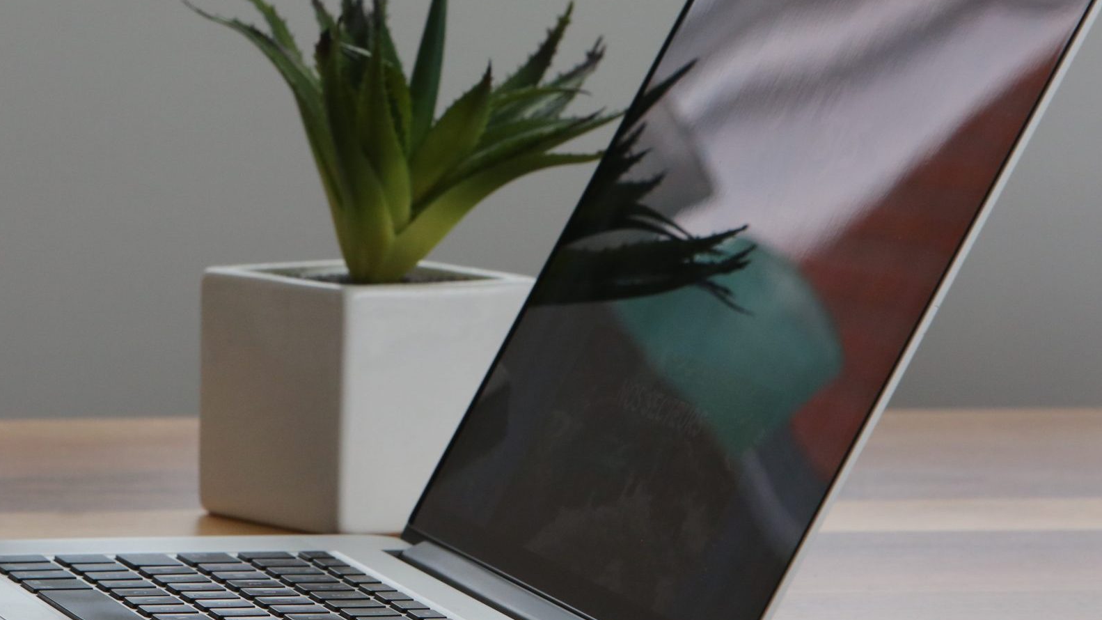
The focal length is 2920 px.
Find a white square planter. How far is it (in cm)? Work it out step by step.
Pixel: (340, 386)
Edges: (201, 465), (529, 283)
Span in the image = √((529 − 201)² + (465 − 283)²) = 375 px
Actual span ≈ 11.8 cm
Distance from the camera = focal length × actual span ÷ span in the image = 2920 × 11.8 ÷ 375 = 91.9 cm
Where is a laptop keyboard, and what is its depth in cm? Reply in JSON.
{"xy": [258, 615], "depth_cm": 73.7}
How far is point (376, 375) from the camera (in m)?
0.908
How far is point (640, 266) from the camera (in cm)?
81.6
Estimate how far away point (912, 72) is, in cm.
74.2
